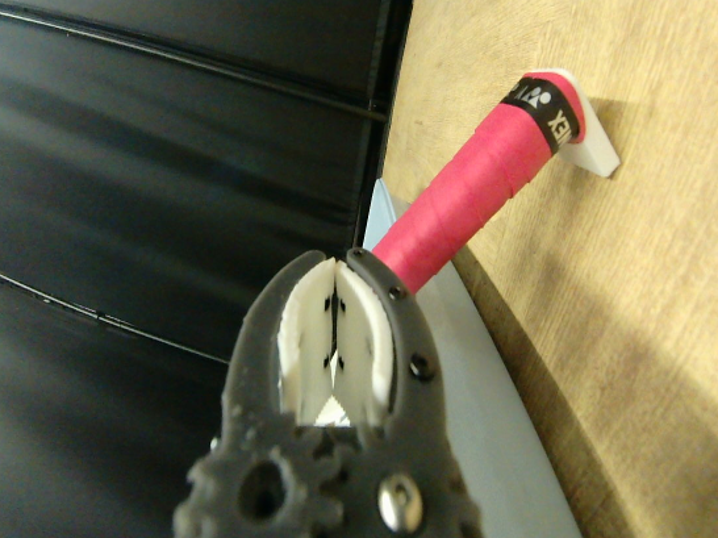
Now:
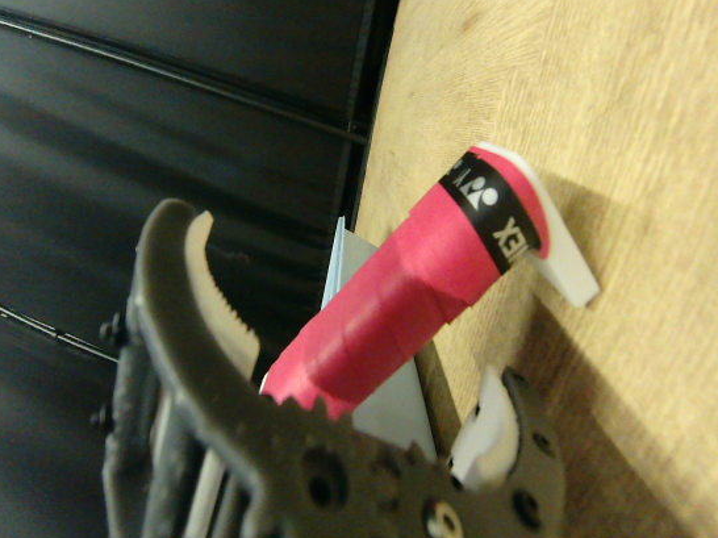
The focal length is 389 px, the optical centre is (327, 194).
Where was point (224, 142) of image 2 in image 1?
[250, 125]
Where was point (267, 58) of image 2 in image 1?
[289, 42]
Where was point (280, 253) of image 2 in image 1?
[306, 229]
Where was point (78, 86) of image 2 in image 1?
[110, 77]
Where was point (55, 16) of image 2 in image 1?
[86, 10]
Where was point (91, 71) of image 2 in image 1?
[122, 62]
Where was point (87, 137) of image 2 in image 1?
[120, 126]
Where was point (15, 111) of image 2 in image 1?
[51, 103]
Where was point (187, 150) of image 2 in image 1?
[215, 134]
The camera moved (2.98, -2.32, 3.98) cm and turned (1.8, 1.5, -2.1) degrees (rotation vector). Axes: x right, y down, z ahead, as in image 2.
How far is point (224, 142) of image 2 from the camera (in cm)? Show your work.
Match in image 1: (250, 125)
Lens distortion: small
With the camera's turn undone = (250, 125) rotated by (-1.8, -1.5, 2.1) degrees = (242, 134)
Parallax in x = 242 - 224 = 18 px
Pixels from centre = 242 - 327 = -85 px
Depth = (focal length * move right - pixels from centre * move ahead) / parallax = (389 * 2.98 - (-85) * 3.98) / 18 = (1159.22 - (-338.3)) / 18 = 1497.52 / 18 = 83.2 cm
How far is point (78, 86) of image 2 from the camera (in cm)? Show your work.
Match in image 1: (110, 77)
Lens distortion: small
With the camera's turn undone = (110, 77) rotated by (-1.8, -1.5, 2.1) degrees = (103, 80)
Parallax in x = 103 - 78 = 25 px
Pixels from centre = 103 - 327 = -224 px
Depth = (focal length * move right - pixels from centre * move ahead) / parallax = (389 * 2.98 - (-224) * 3.98) / 25 = (1159.22 - (-891.52)) / 25 = 2050.74 / 25 = 82.0 cm
